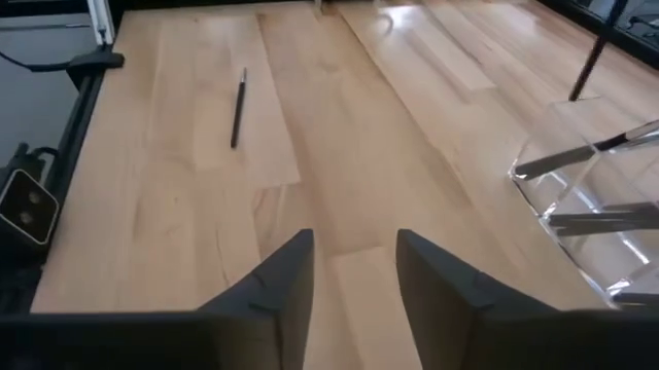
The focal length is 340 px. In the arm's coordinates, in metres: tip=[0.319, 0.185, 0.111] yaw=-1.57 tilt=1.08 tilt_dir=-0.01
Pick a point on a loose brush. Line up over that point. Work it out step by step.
Loose brush: pixel (237, 108)
Spot straight below the gripper: (340, 355)
Offset right in the picture ≈ -0.106 m
Offset up in the picture ≈ 0.245 m
Picture right, in the arm's axes = (cos(yaw), sin(yaw)) = (cos(-1.57), sin(-1.57)) = (0.001, -1.000)
Picture up, in the arm's axes = (-sin(yaw), cos(yaw)) = (1.000, 0.001)
Move = offset right · picture right + offset up · picture up = -0.106 · (0.001, -1.000) + 0.245 · (1.000, 0.001) = (0.245, 0.106) m
New position = tip + move = (0.319, 0.185) + (0.245, 0.106) = (0.564, 0.291) m
Length of the move = √(0.245² + 0.106²) = 0.267 m
Lined up before the move (within 0.02 m)? 0.267 ≥ 0.02, so no
